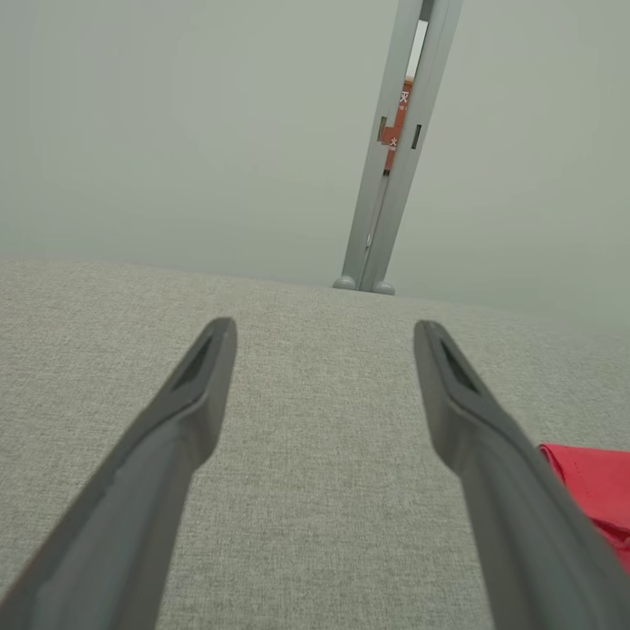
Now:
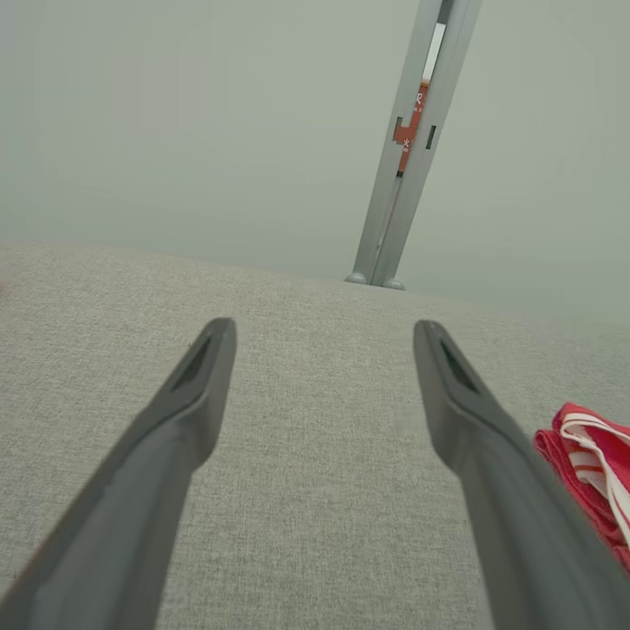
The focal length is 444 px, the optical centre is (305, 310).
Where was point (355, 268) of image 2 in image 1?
[344, 271]
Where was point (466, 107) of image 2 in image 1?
[451, 105]
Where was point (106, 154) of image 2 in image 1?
[83, 162]
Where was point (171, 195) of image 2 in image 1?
[152, 202]
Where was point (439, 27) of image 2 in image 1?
[421, 24]
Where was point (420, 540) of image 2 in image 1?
[412, 573]
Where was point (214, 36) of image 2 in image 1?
[190, 38]
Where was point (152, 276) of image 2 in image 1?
[128, 289]
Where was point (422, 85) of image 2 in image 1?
[406, 83]
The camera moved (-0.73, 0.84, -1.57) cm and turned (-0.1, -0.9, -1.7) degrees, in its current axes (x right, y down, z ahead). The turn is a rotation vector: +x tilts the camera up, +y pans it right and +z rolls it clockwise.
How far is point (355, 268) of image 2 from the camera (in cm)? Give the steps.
Match in image 1: (344, 271)
Lens distortion: small
With the camera's turn undone = (344, 271) rotated by (0.1, 0.9, 1.7) degrees = (352, 271)
Parallax in x = 352 - 355 = -3 px, too small to triangulate
Estimated depth ~ 78.0 cm
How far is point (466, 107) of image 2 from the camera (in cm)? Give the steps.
Match in image 1: (451, 105)
Lens distortion: small
With the camera's turn undone = (451, 105) rotated by (0.1, 0.9, 1.7) degrees = (465, 107)
Parallax in x = 465 - 466 = -1 px, too small to triangulate
Estimated depth ~ 64.7 cm
